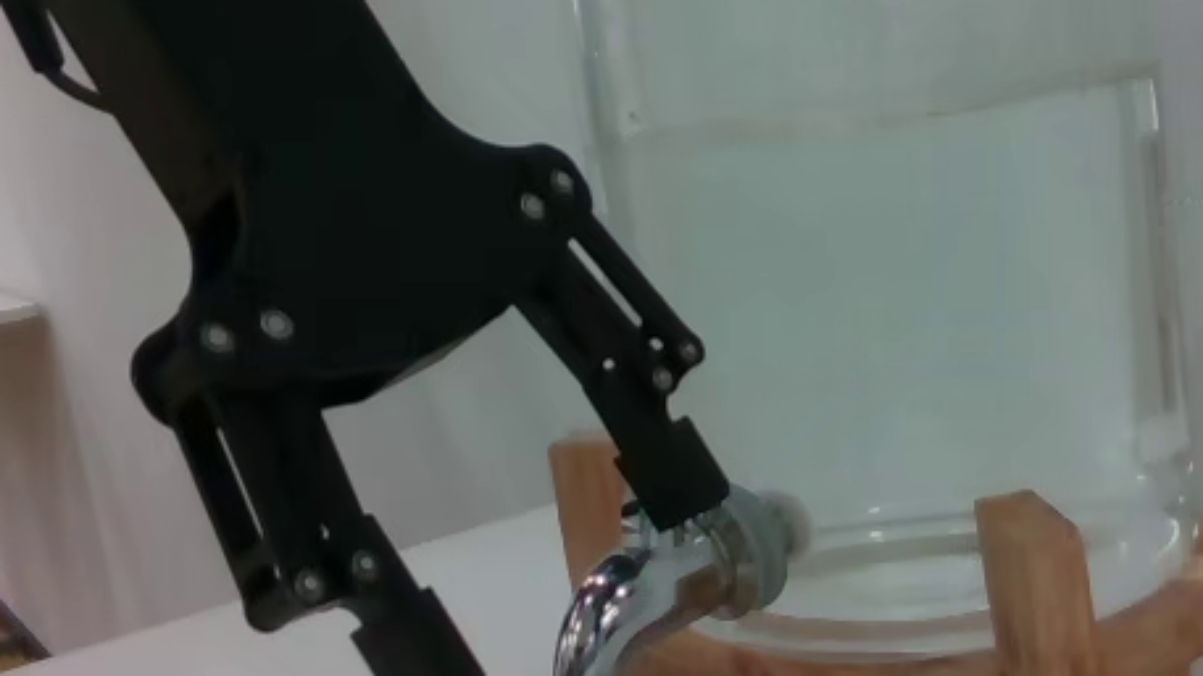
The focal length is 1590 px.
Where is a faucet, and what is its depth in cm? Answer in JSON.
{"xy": [722, 564], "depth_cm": 38.2}
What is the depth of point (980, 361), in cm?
36.7
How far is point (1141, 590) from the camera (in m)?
0.389
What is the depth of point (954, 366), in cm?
36.7
